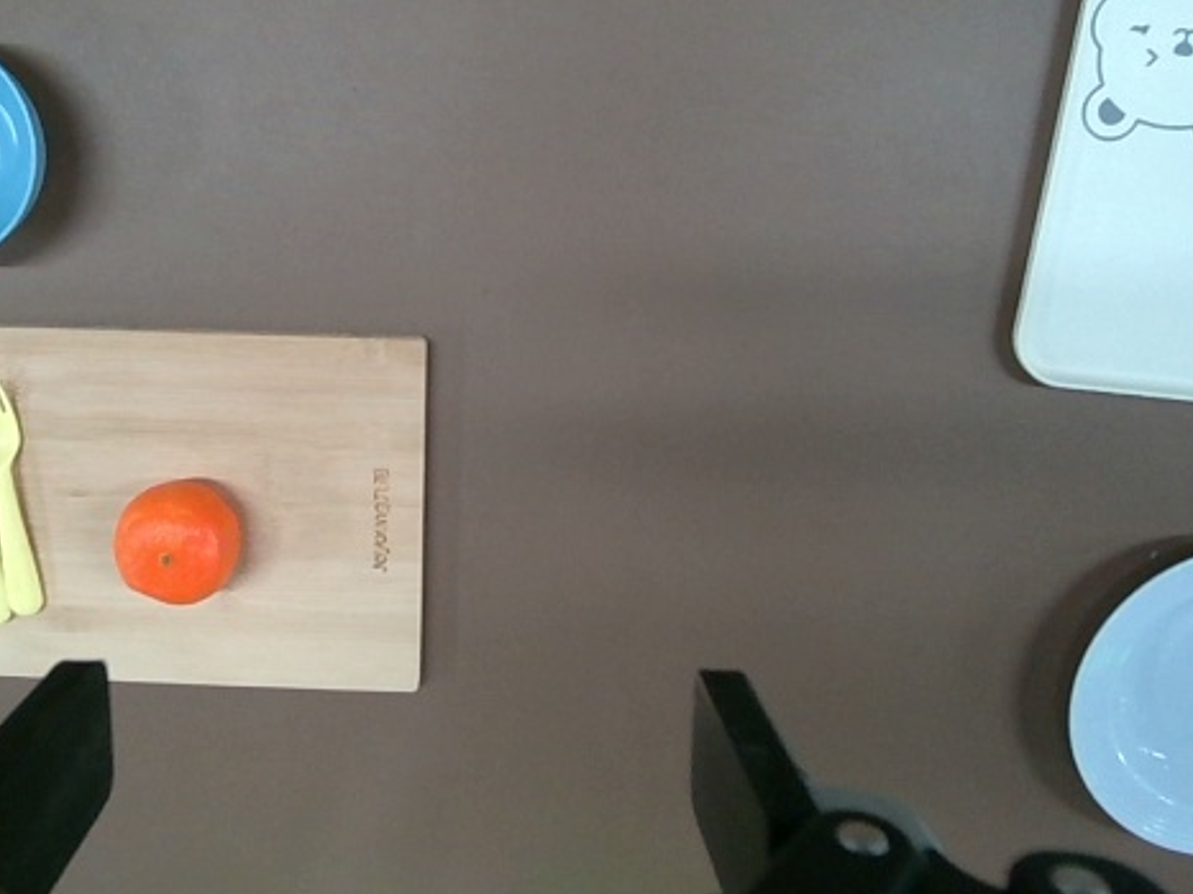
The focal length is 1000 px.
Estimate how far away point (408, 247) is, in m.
0.622
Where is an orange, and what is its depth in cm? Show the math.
Position in the image: (177, 544)
Endpoints: (113, 541), (241, 541)
Span in pixels = 241 - 113 = 128 px
Actual span: about 7.5 cm
Depth = focal length * actual span / span in pixels = 1000 * 7.5 / 128 = 58.6 cm
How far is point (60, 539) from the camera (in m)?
0.648
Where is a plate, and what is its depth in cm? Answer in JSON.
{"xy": [1171, 721], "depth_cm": 66.5}
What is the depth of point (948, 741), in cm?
68.1
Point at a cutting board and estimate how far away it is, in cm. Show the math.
Position in the image: (300, 426)
Endpoints: (157, 678), (167, 333)
Span in pixels = sqrt((167 - 157)^2 + (678 - 333)^2) = 345 px
Actual span: about 23.6 cm
Depth = focal length * actual span / span in pixels = 1000 * 23.6 / 345 = 68.4 cm
